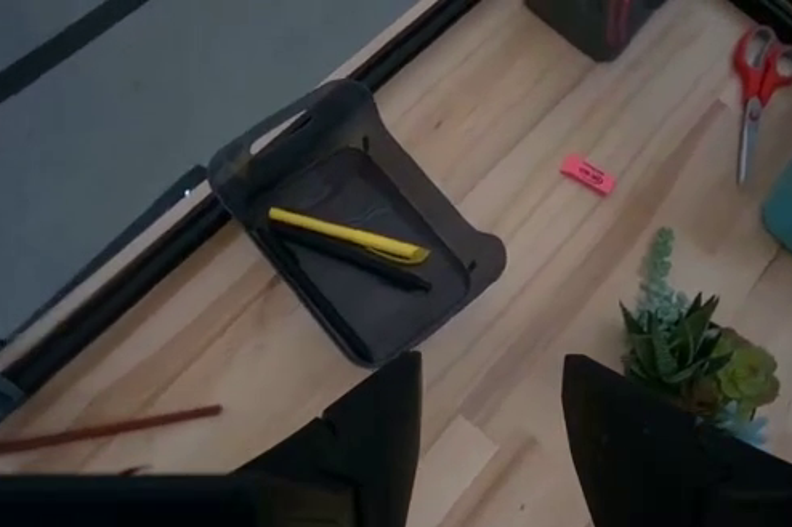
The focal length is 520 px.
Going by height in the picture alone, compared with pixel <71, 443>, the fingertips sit higher.
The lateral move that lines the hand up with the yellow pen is 5.8 centimetres to the left.
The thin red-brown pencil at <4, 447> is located 43.7 centimetres from the end effector's fingertips.
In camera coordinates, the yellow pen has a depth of 43.3 centimetres.
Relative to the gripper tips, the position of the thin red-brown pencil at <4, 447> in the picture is lower.
